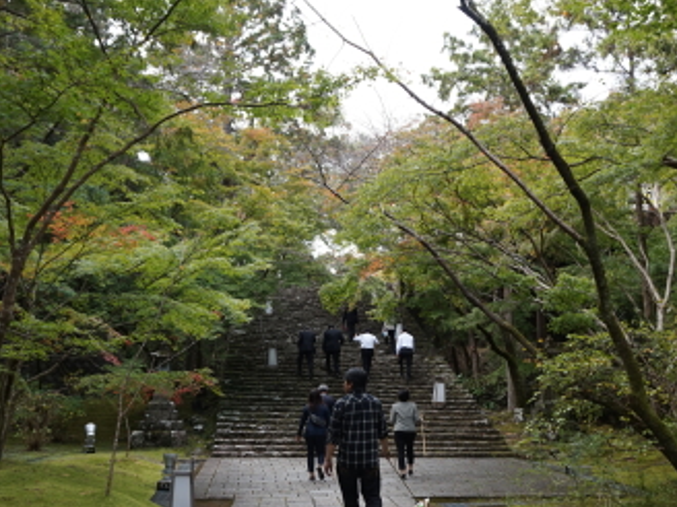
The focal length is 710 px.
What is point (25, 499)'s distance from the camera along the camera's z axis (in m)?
8.16

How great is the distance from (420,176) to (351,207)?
1.16 metres

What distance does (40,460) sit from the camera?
1196 cm

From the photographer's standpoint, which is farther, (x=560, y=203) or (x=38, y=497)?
(x=560, y=203)

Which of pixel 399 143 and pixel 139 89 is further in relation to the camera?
pixel 399 143

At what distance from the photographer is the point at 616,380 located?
7.58 metres

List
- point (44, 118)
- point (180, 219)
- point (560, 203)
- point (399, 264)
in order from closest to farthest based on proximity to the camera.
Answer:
point (44, 118) < point (560, 203) < point (399, 264) < point (180, 219)

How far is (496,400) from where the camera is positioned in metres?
20.9

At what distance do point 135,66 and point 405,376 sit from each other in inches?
639

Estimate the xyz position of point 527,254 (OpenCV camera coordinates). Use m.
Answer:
(4.02, 0.04, 15.14)

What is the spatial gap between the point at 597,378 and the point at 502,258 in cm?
449

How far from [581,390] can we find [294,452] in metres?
9.09

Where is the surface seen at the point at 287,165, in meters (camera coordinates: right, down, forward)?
(-1.56, -2.68, 22.25)

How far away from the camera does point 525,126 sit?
9.61 metres

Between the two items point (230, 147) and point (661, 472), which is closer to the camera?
point (661, 472)

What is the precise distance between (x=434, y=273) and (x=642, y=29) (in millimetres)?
7985

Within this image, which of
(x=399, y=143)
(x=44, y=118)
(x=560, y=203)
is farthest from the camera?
(x=399, y=143)

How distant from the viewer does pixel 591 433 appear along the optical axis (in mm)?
7007

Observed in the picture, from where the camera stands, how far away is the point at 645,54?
11948 millimetres

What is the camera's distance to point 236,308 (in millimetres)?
11919

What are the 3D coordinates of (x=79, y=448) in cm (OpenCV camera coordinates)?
(-601, 454, 1634)

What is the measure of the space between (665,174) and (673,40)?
8.15ft

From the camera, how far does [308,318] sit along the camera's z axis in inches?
1023
